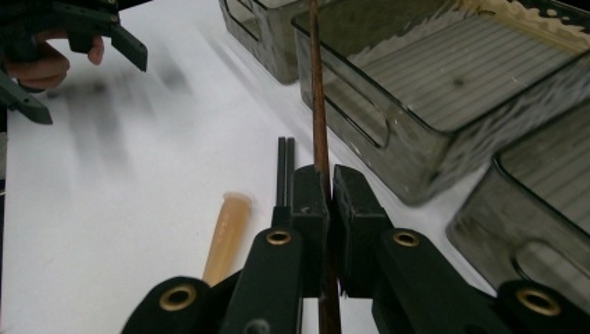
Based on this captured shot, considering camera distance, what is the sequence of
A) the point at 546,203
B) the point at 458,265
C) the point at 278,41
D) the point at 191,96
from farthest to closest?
1. the point at 191,96
2. the point at 278,41
3. the point at 458,265
4. the point at 546,203

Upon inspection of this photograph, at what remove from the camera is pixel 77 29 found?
0.859 feet

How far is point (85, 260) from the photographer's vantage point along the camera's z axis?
0.213 meters

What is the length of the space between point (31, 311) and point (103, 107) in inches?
7.91

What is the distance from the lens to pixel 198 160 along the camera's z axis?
257mm

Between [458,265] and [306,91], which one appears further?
[306,91]

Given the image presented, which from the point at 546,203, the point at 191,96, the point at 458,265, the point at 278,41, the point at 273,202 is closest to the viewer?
the point at 546,203

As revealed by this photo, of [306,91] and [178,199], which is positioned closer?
[178,199]

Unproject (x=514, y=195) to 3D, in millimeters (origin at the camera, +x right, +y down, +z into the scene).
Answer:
(96, 12, 131)

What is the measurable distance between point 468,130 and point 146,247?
0.709 ft

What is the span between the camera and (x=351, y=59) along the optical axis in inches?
11.65

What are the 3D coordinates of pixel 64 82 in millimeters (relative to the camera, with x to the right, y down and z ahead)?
(-271, -99, 353)

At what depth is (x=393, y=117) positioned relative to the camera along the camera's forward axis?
17.5 cm

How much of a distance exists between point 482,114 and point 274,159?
14.8 centimetres

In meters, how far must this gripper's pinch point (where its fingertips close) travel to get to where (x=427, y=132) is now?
0.077

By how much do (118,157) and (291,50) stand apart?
184mm

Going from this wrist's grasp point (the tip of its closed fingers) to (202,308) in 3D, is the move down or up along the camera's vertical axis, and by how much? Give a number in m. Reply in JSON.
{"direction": "down", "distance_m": 0.018}

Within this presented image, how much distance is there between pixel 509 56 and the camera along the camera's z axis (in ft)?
0.969

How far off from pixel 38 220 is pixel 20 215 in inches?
0.81

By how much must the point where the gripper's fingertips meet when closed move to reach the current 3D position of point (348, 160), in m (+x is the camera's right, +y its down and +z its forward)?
(0.033, -0.011, 0.126)

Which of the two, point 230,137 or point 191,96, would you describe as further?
point 191,96

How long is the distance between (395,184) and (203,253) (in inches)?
5.50

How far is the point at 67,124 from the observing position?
30.8 centimetres

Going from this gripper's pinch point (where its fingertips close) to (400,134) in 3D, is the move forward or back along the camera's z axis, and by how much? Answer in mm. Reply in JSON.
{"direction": "forward", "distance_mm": 64}

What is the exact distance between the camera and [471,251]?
17.6 centimetres

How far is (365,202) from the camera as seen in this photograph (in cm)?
7.8

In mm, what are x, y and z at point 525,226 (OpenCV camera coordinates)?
(102, 26, 133)
